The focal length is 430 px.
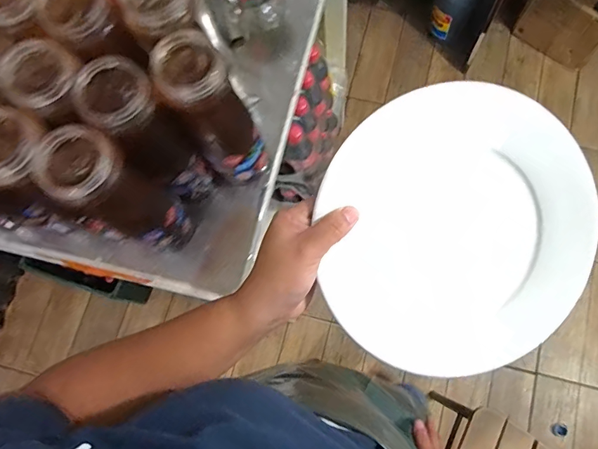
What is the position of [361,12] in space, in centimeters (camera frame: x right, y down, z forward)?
(24.8, -81.7, 167.9)

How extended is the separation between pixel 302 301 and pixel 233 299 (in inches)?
2.23

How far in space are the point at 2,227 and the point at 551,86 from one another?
1.764 metres

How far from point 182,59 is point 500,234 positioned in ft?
1.206

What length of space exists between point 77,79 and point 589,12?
1643 millimetres

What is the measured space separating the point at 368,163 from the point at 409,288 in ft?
0.403

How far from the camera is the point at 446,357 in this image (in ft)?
1.245

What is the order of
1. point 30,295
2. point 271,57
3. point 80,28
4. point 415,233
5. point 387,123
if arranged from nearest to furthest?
point 387,123, point 415,233, point 80,28, point 271,57, point 30,295

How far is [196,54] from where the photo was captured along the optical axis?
47.2 cm

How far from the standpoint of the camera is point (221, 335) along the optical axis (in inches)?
13.79

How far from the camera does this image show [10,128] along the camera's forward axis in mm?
467

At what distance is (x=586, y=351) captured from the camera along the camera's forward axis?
1318 mm

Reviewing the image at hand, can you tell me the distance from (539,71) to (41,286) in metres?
1.951

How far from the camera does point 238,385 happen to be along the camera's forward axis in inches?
11.55

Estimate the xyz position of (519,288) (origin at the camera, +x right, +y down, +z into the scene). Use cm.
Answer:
(20.3, 5.9, 37.6)

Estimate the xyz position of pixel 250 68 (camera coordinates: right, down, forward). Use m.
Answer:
(-0.081, -0.271, 0.765)

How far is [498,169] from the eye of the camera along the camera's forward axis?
37.0cm

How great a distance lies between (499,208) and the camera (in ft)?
1.237

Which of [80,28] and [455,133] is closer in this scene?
[455,133]

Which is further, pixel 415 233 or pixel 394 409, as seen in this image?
pixel 394 409

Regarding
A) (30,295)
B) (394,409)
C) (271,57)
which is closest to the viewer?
(394,409)

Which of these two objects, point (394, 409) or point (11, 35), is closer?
point (11, 35)

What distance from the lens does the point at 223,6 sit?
2.238 ft
